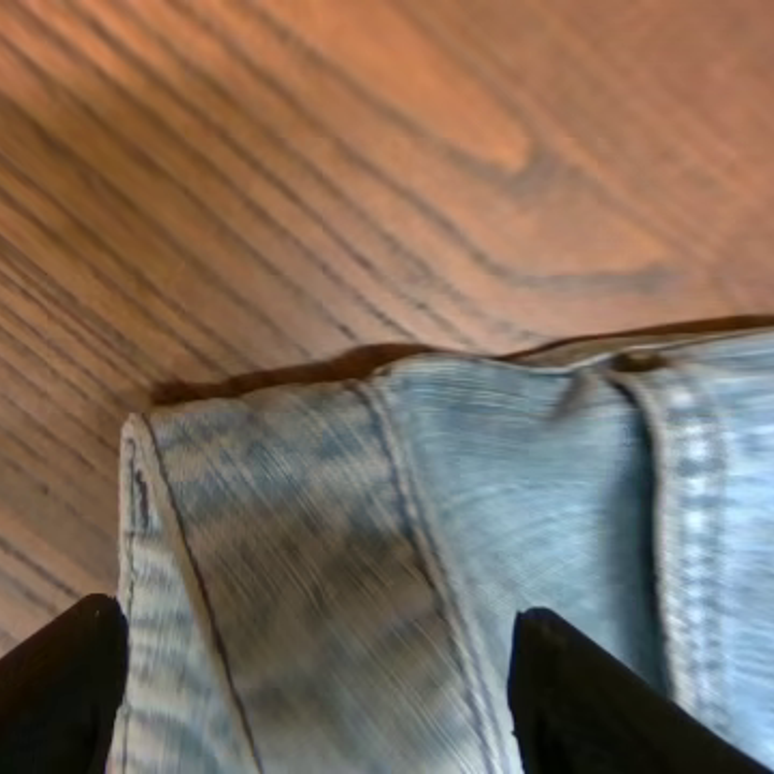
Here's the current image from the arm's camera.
Where's the pale blue cloth @ x=732, y=493 relative to the claw, left or right? -> right
Please estimate how far the pale blue cloth @ x=732, y=493 lies ahead of the gripper tips along its pointing axis. Roughly is fine. Don't use digits. -> six centimetres
